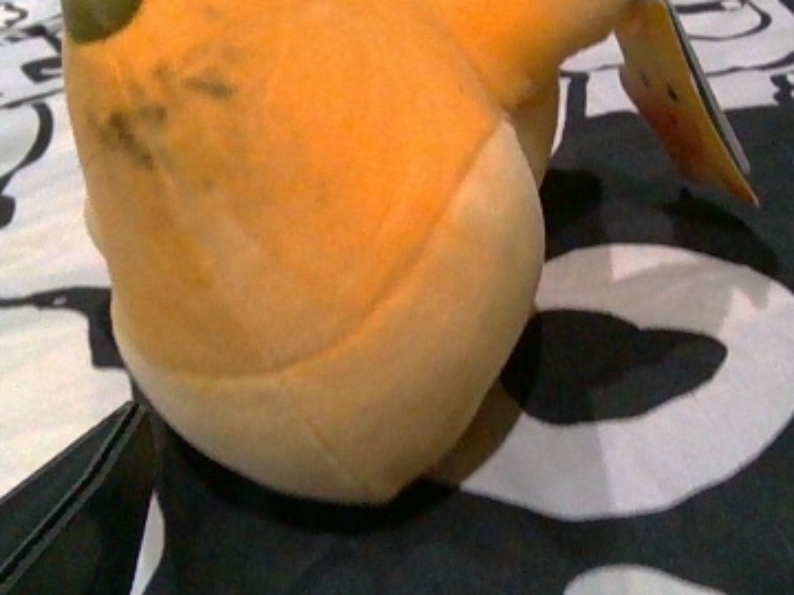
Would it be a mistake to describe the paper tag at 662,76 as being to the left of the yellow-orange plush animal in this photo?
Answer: Yes
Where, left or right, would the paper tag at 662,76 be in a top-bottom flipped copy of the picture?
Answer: Right
